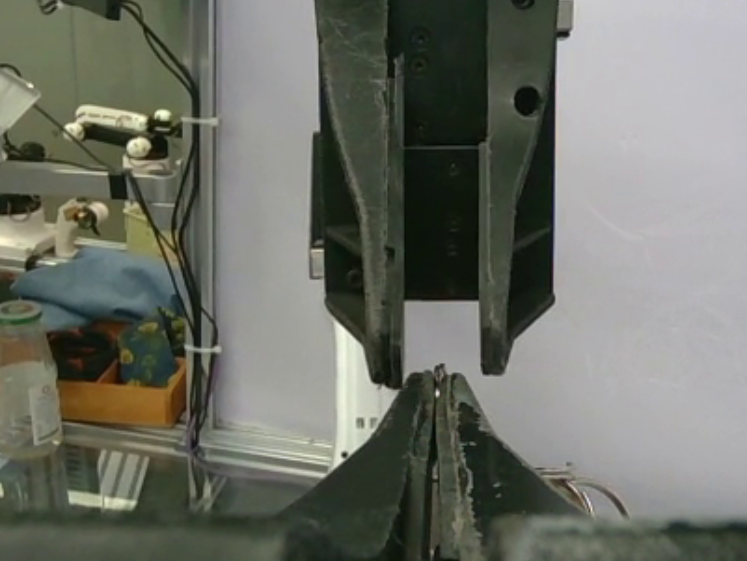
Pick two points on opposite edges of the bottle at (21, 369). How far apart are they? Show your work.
True span ≈ 17.4 cm
Opposite edges: (15, 300), (31, 460)
Span in pixels = √((31 - 15)² + (460 - 300)²) = 161 px
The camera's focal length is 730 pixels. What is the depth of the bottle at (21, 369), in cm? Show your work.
Depth = focal length · true span / span in pixels = 730 · 17.4 / 161 = 78.9 cm
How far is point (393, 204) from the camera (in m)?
0.184
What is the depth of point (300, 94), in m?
0.748
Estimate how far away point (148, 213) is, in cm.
77.9
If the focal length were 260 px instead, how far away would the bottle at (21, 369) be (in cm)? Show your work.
Depth = focal length · true span / span in pixels = 260 · 17.4 / 161 = 28.1 cm
